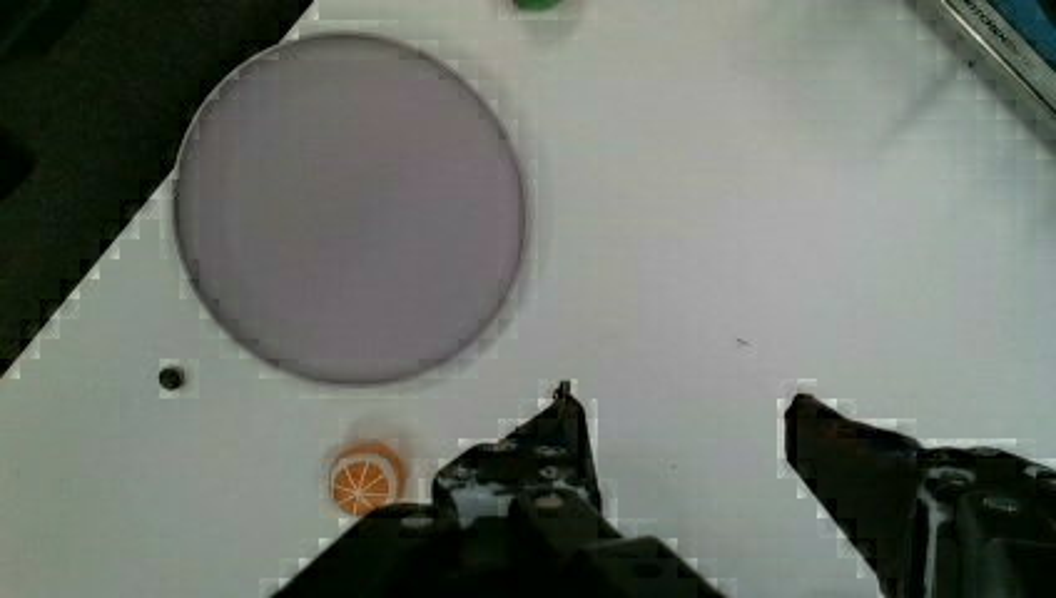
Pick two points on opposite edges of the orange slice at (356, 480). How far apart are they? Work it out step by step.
Physical size ≈ 4.4 cm
Edge pixels: (332, 491), (399, 463)
Size in pixels = √((399 - 332)² + (491 - 463)²) = 73 px
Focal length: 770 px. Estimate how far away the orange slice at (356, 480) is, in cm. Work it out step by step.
Distance from the camera = focal length · physical size / size in pixels = 770 · 4.4 / 73 = 46.4 cm
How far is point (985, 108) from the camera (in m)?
0.497
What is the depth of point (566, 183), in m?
0.486
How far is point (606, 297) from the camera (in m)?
0.486
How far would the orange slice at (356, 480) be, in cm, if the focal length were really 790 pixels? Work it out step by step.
Distance from the camera = focal length · physical size / size in pixels = 790 · 4.4 / 73 = 47.6 cm
